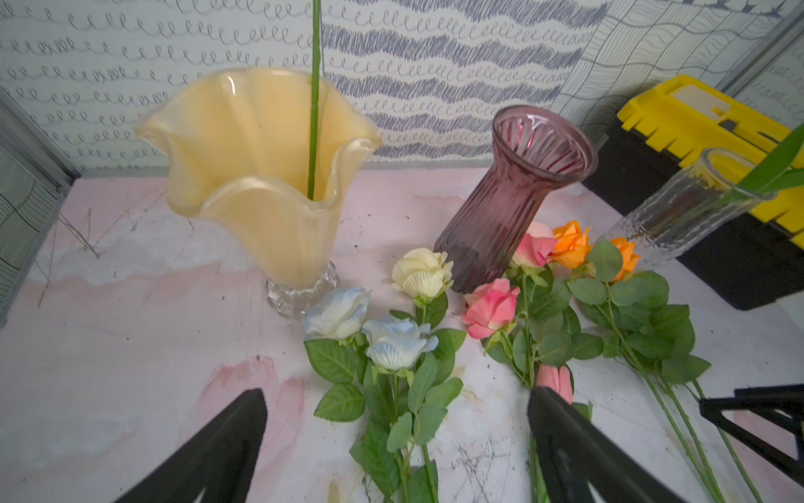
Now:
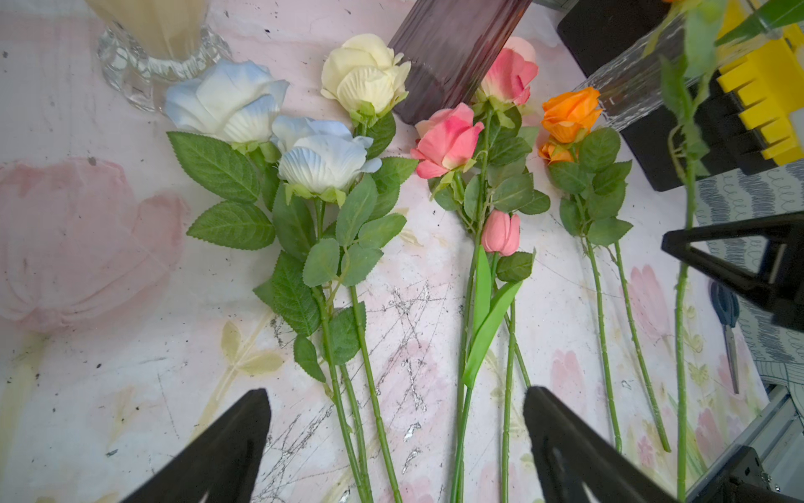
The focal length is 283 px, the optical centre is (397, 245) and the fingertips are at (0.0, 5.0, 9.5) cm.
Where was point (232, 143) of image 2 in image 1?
[338, 340]
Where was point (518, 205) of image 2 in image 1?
[563, 359]
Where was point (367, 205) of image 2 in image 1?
[430, 375]
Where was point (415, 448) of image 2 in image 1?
out of view
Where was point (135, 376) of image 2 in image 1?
out of view
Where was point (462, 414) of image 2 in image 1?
out of view
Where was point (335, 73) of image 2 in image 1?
[401, 274]
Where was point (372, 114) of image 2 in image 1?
[428, 299]
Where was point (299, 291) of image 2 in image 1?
[383, 452]
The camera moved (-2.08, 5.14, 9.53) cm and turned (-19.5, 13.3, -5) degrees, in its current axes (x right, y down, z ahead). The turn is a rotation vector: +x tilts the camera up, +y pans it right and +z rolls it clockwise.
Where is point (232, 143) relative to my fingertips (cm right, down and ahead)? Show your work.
Match in image 1: (338, 340)
Lens distortion: small, but non-square pixels can throw off triangulation
Depth by eye ≈ 20.0 cm
Right of the camera ≈ -11.7 cm
Down from the camera ≈ -6.7 cm
From the fingertips = (right, down, depth) − fingertips = (-11.7, -6.7, 20.0) − (0.0, 5.0, 9.5) = (-11.7, -11.7, 10.5) cm
Between the fingers? no
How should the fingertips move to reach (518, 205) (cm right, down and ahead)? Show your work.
Match in image 1: (563, 359)
Lens distortion: small, but non-square pixels can throw off triangulation
Depth by eye ≈ 27.8 cm
Right of the camera ≈ 12.0 cm
Down from the camera ≈ -3.7 cm
From the fingertips = (right, down, depth) − fingertips = (12.0, -3.7, 27.8) − (0.0, 5.0, 9.5) = (12.0, -8.7, 18.3) cm
Between the fingers? no
